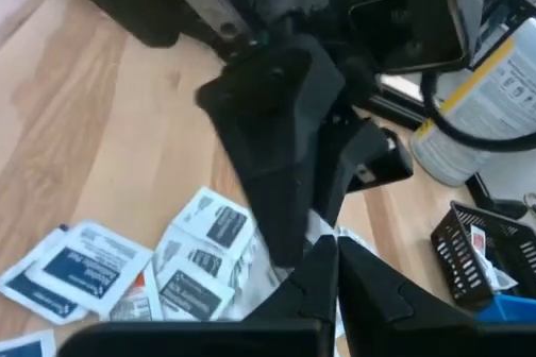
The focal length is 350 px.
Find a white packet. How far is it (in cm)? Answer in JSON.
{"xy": [88, 268], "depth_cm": 20.9}
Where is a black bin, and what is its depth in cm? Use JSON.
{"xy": [517, 254], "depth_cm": 44.3}
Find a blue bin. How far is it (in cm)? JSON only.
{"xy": [509, 309], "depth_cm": 32.8}
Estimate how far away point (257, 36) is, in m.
0.12
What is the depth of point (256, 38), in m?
0.13
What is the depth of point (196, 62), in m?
0.39
